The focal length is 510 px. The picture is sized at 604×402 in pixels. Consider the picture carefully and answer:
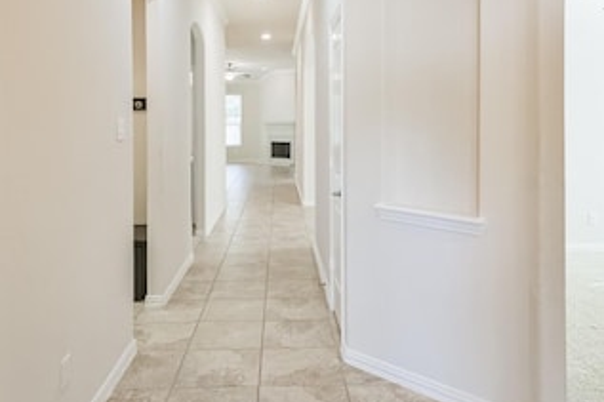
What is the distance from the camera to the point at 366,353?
9.57ft

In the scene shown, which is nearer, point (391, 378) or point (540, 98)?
point (540, 98)

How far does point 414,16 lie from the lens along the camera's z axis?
8.14ft

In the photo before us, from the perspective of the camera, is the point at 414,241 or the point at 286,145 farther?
the point at 286,145

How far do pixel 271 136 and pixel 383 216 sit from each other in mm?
13339

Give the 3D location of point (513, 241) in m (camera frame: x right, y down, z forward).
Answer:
(0.92, 0.15, 2.30)

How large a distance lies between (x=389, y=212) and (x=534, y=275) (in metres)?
0.73

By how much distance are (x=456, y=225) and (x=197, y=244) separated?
367 cm

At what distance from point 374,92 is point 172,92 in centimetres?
193

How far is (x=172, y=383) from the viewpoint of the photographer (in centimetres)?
280

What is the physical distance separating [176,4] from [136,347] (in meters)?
2.57

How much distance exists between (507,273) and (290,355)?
4.50 feet

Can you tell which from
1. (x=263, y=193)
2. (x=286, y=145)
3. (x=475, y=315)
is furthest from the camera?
(x=286, y=145)

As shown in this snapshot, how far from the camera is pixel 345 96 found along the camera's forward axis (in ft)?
8.96

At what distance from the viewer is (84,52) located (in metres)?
2.12

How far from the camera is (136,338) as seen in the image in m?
3.34

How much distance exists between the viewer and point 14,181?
161cm

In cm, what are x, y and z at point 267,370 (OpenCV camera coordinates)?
(-19, 89, 294)

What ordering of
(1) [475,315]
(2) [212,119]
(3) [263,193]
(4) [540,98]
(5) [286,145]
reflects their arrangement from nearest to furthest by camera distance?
1. (4) [540,98]
2. (1) [475,315]
3. (2) [212,119]
4. (3) [263,193]
5. (5) [286,145]

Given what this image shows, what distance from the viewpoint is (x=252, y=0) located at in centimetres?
623

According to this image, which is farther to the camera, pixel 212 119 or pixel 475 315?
pixel 212 119

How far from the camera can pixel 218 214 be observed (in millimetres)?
6891

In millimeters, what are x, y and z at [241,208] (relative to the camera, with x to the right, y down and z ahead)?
(-948, 62, 7946)
